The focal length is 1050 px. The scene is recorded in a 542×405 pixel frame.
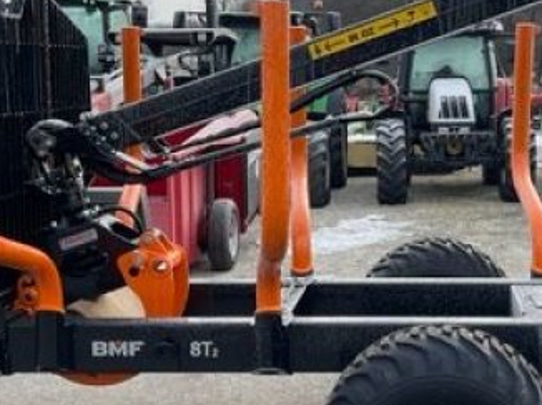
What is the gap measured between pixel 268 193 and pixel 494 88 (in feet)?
34.2

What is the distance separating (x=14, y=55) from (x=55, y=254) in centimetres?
80

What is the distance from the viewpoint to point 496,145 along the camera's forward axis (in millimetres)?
12452

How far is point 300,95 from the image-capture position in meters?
4.31

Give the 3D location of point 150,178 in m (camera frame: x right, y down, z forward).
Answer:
(-0.47, -0.10, 4.22)

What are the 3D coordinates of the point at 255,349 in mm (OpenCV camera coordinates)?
(-50, 501, 3659)

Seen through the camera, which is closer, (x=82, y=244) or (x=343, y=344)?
(x=343, y=344)

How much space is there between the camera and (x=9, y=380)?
5.77m

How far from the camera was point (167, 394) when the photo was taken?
5.45m

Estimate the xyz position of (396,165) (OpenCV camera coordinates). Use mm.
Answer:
(1426, -424, 11894)

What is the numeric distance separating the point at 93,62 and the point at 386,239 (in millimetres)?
4648

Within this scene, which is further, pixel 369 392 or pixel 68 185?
pixel 68 185

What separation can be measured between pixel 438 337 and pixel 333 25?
538 centimetres

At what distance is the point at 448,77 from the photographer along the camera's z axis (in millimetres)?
12963

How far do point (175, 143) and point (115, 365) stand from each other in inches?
137

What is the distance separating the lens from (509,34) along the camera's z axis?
1447 cm

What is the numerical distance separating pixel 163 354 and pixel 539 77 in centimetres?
3013

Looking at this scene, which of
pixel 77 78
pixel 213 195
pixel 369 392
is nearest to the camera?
pixel 369 392

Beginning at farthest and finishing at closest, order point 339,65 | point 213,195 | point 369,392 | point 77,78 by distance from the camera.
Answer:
1. point 213,195
2. point 77,78
3. point 339,65
4. point 369,392

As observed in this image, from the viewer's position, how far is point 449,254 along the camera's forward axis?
499 centimetres

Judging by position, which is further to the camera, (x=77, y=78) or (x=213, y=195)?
(x=213, y=195)

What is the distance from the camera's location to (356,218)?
37.0ft

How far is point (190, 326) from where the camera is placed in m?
3.69
